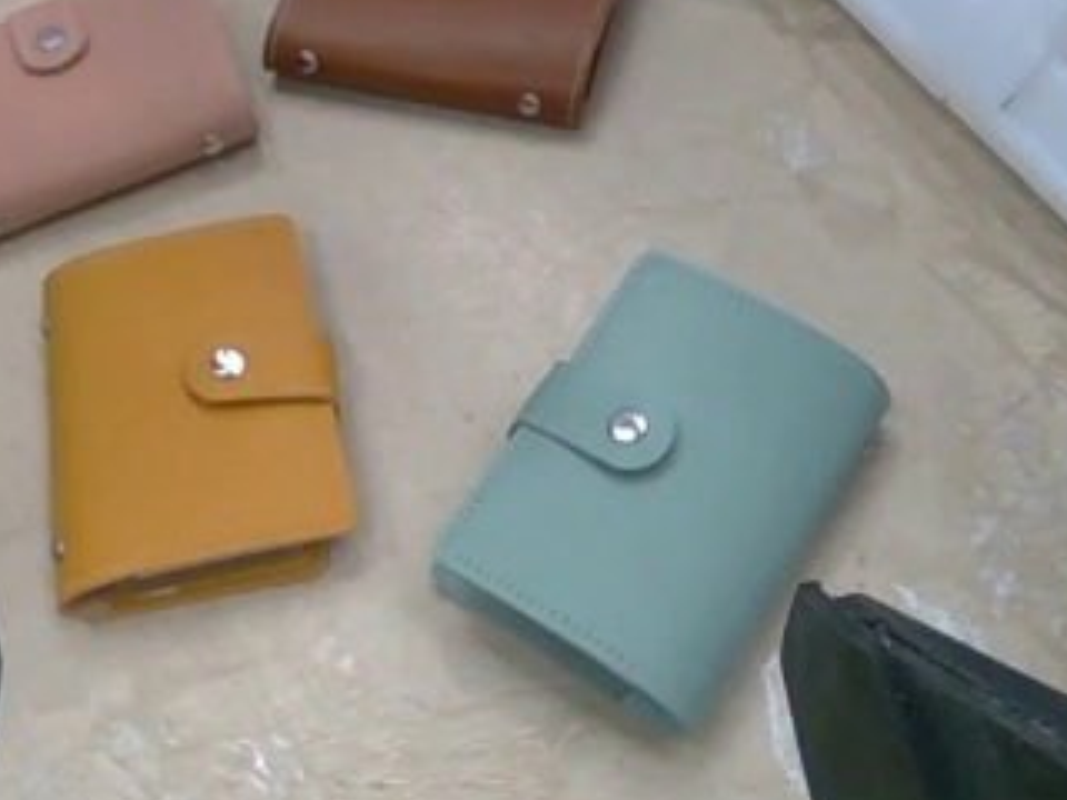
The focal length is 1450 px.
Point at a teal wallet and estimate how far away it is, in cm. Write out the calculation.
Pixel: (635, 531)
Opposite edges: (526, 400), (800, 566)
Apparent span = √((800 − 526)² + (566 − 400)²) = 320 px
Real span ≈ 7.8 cm
Depth = focal length × real span ÷ apparent span = 1450 × 7.8 ÷ 320 = 35.3 cm
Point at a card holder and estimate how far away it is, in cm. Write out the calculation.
Pixel: (201, 481)
Opposite edges: (51, 434), (335, 394)
Apparent span = √((335 − 51)² + (434 − 394)²) = 287 px
Real span ≈ 7.9 cm
Depth = focal length × real span ÷ apparent span = 1450 × 7.9 ÷ 287 = 39.9 cm
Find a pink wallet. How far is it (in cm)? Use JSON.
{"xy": [85, 98], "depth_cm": 45.4}
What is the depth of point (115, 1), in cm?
47.5
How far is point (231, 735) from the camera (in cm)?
36.2
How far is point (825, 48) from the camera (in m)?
0.457
